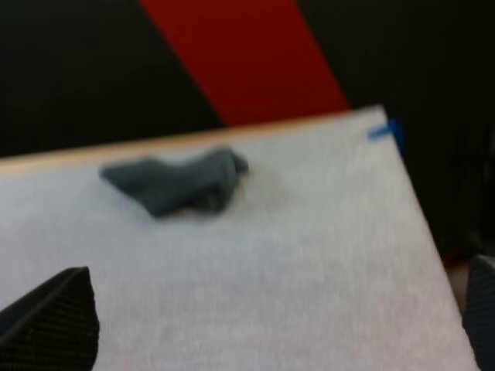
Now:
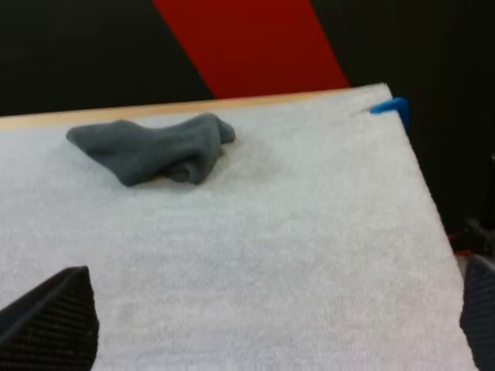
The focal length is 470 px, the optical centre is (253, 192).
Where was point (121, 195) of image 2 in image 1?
[152, 227]
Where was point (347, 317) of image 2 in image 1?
[354, 330]
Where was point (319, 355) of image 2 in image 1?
[332, 364]
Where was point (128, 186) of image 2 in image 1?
[156, 217]
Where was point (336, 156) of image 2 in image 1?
[339, 182]
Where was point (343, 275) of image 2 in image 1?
[350, 293]
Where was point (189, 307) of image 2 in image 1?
[219, 326]
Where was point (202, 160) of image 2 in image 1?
[220, 191]
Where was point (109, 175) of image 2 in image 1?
[139, 208]
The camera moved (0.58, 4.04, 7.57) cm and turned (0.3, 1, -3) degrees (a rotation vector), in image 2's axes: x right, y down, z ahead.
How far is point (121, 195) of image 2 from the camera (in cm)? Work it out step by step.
In image 1: (152, 227)
Lens distortion: small
Corrected for the turn = (152, 227) rotated by (-0.3, -1, 3) degrees = (142, 224)
Shift in y = 224 - 195 = 29 px
Pixels from centre = 224 - 192 = 32 px
Depth = (focal length × move down - pixels from centre × move ahead) / shift = (470 × 4.04 - 32 × 7.57) / 29 = (1898.8 - 242.24) / 29 = 1656.56 / 29 = 57.1 cm
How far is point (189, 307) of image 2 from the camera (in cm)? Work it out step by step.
In image 1: (219, 326)
Lens distortion: small
Corrected for the turn = (219, 326) rotated by (-0.3, -1, 3) degrees = (204, 327)
Shift in y = 327 - 307 = 20 px
Pixels from centre = 327 - 192 = 135 px
Depth = (focal length × move down - pixels from centre × move ahead) / shift = (470 × 4.04 - 135 × 7.57) / 20 = (1898.8 - 1021.95) / 20 = 876.85 / 20 = 43.8 cm
